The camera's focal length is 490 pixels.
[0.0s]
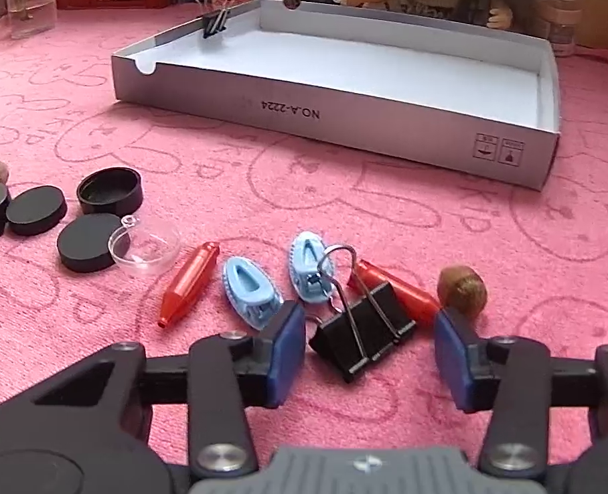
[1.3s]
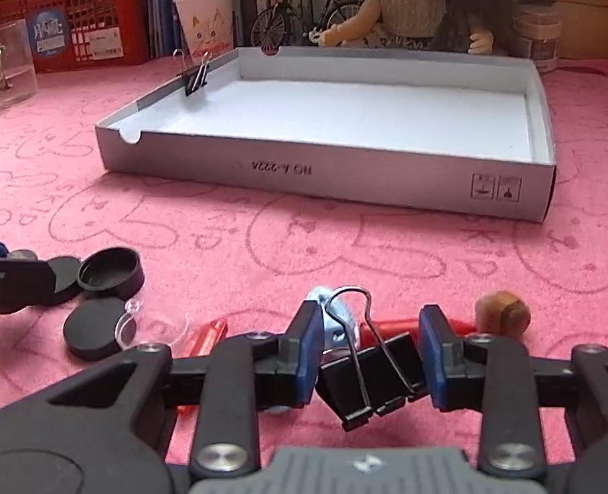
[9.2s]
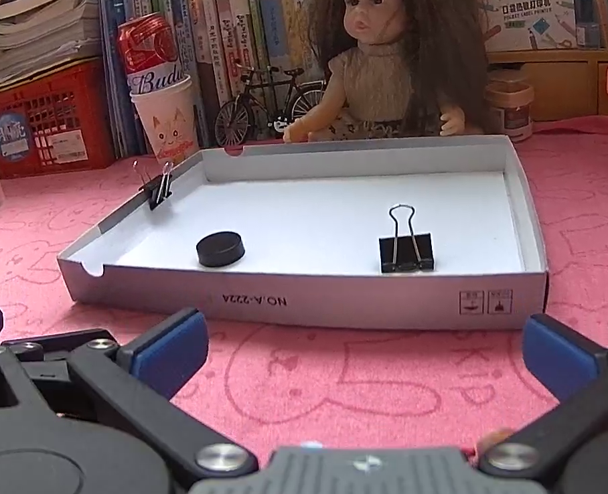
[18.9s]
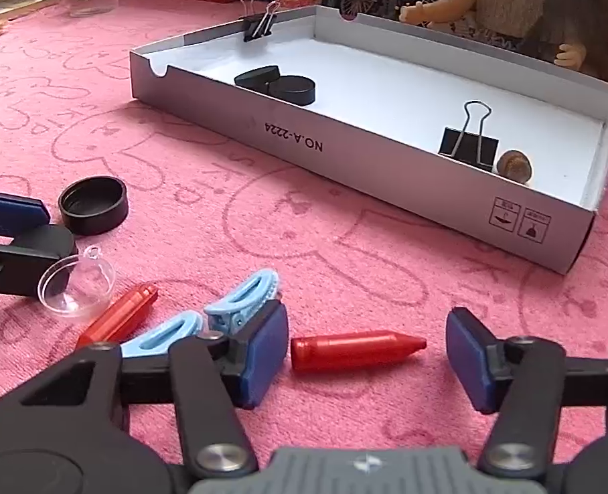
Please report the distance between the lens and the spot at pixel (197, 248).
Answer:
Depth: 21.6 centimeters.
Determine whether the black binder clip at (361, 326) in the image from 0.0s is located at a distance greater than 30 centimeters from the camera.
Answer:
no
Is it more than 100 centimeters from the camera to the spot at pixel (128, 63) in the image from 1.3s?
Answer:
no
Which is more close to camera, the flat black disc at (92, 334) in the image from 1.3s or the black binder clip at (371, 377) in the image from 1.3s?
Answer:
That's the black binder clip.
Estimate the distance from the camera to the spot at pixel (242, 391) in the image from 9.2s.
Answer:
That's 23.8 centimeters.
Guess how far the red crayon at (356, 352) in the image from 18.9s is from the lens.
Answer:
16.4 centimeters, roughly.
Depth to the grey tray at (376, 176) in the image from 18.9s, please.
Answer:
The camera is 24.2 centimeters from the grey tray at (376, 176) in the image from 18.9s.
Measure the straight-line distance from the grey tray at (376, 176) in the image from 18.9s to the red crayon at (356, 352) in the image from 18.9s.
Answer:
They're about 10.6 centimeters apart.
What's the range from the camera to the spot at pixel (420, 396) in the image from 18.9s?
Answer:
The spot at pixel (420, 396) in the image from 18.9s sits about 16.0 centimeters away.
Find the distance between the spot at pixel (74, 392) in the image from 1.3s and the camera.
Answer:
7.8 centimeters, roughly.
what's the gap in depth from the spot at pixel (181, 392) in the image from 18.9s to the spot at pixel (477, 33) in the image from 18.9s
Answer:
by 37.5 centimeters
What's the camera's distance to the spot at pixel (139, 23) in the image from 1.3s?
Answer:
The camera is 64.1 centimeters from the spot at pixel (139, 23) in the image from 1.3s.
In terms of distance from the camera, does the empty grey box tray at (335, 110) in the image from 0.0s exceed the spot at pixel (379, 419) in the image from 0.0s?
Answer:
yes
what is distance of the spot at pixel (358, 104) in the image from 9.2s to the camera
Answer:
Estimated at 51.3 centimeters.
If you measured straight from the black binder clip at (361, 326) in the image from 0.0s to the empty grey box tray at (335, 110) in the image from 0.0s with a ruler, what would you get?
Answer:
roughly 15.3 centimeters
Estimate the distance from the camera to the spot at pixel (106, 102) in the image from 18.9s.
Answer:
Depth: 33.7 centimeters.
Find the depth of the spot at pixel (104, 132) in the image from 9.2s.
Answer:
It's roughly 65.6 centimeters from the lens.
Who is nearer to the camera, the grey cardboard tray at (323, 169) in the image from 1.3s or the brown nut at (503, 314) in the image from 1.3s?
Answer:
The closer one is the brown nut.
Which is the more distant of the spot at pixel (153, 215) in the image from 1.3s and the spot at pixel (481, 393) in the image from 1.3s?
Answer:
The spot at pixel (153, 215) in the image from 1.3s, it's more distant.
